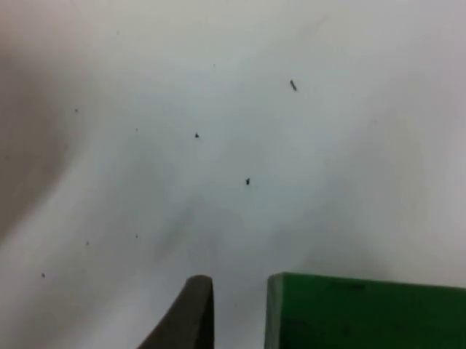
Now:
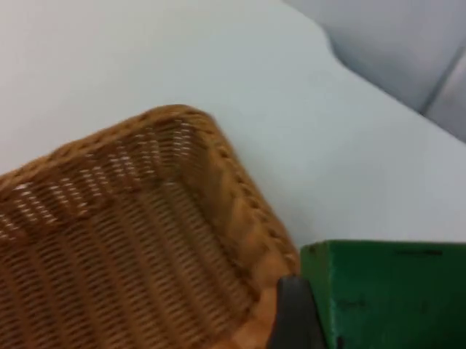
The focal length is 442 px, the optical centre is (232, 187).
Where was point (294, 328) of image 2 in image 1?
on the gripper
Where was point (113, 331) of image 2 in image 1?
out of view
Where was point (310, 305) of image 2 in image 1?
on the gripper
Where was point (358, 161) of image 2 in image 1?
out of view
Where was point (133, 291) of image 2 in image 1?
out of view
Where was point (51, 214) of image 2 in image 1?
out of view
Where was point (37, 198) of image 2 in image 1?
out of view
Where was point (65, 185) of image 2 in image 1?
out of view
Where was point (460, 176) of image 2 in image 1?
out of view
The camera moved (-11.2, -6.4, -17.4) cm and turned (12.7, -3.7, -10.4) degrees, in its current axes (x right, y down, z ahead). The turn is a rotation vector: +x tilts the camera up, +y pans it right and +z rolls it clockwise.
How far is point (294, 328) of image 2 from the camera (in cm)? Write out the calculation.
Same point in image 1: it moves with the camera, so can't triangulate
Depth by eye ≈ 8.9 cm
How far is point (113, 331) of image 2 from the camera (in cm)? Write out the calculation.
Same point in image 1: out of view, so can't triangulate
Depth by eye ≈ 32.9 cm
